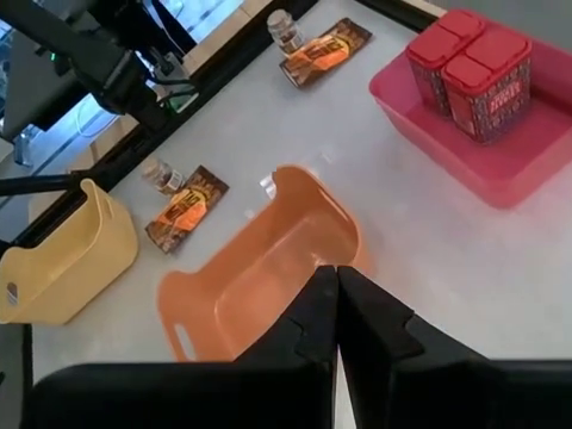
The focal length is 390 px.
Q: does pixel (x=523, y=193) exceed 70 centimetres in distance from the camera
A: No.
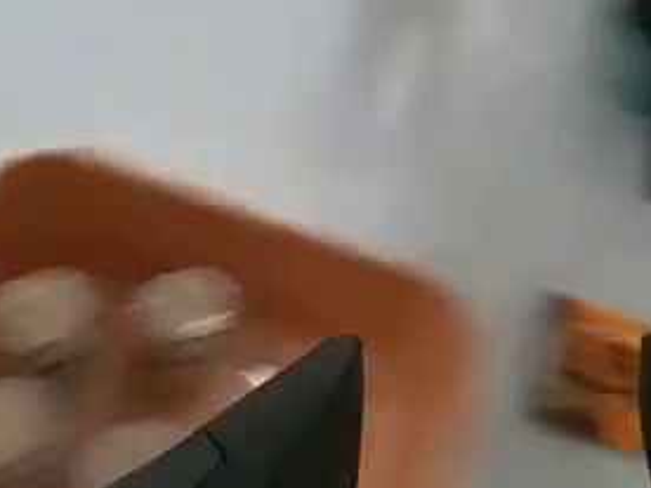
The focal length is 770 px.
Q: does pixel (x=90, y=173) exceed 10 centimetres in distance from the camera
A: Yes.
